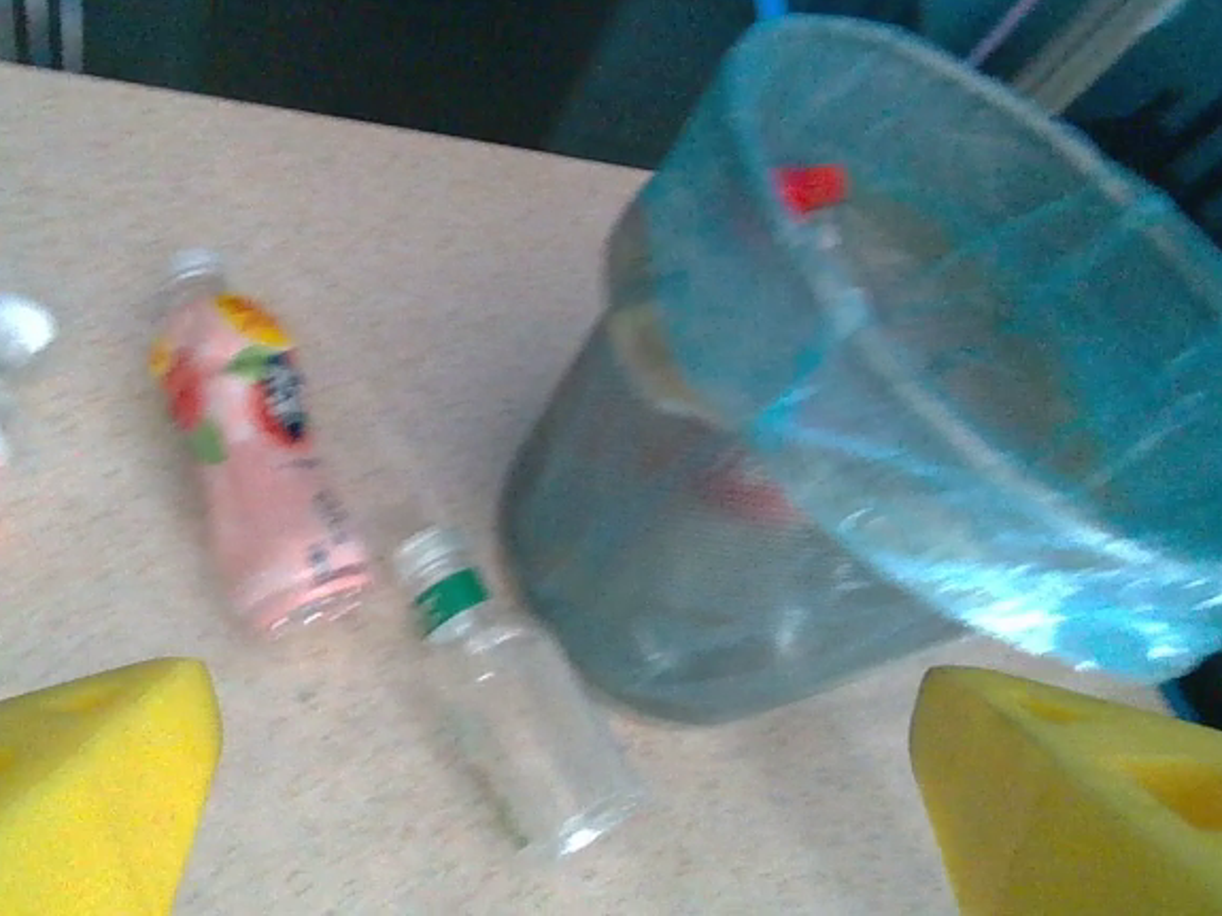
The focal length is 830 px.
Set the gripper width for the smaller green-capped bottle at (511, 693): how wide is it? Approx. 57mm.
How long is the smaller green-capped bottle at (511, 693), as best you can tell? Approx. 163mm.
I want to know how far the pink-labelled bottle at (264, 472) is from the camera. Approx. 380mm.
The smaller green-capped bottle at (511, 693) — depth? Approx. 372mm.
